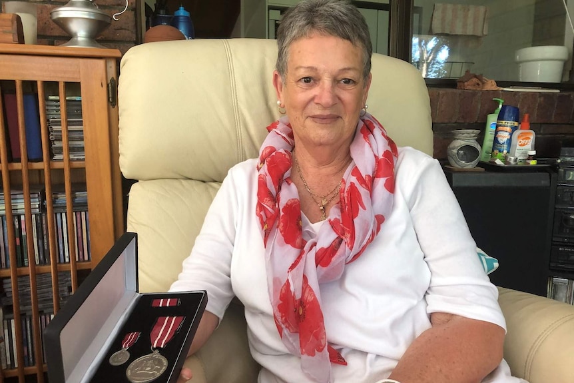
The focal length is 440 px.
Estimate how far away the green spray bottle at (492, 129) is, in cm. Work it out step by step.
Edge pixels: (498, 98), (483, 161)
Actual span ≈ 28.6 cm
Apparent span = √((498 − 483)² + (161 − 98)²) = 65 px
Depth = focal length × actual span / apparent span = 440 × 28.6 / 65 = 193.6 cm
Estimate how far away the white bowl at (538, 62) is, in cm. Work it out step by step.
Edge pixels: (515, 59), (567, 59)
Actual span ≈ 27.6 cm
Apparent span = 567 − 515 = 52 px
Depth = focal length × actual span / apparent span = 440 × 27.6 / 52 = 233.5 cm
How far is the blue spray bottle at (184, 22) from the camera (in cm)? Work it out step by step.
Edge pixels: (173, 14), (194, 35)
Actual span ≈ 11.9 cm
Apparent span = √((194 − 173)² + (35 − 14)²) = 30 px
Depth = focal length × actual span / apparent span = 440 × 11.9 / 30 = 174.5 cm
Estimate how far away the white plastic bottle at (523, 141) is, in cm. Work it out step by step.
Edge pixels: (524, 113), (523, 162)
Actual span ≈ 20.1 cm
Apparent span = √((524 − 523)² + (162 − 113)²) = 49 px
Depth = focal length × actual span / apparent span = 440 × 20.1 / 49 = 180.5 cm
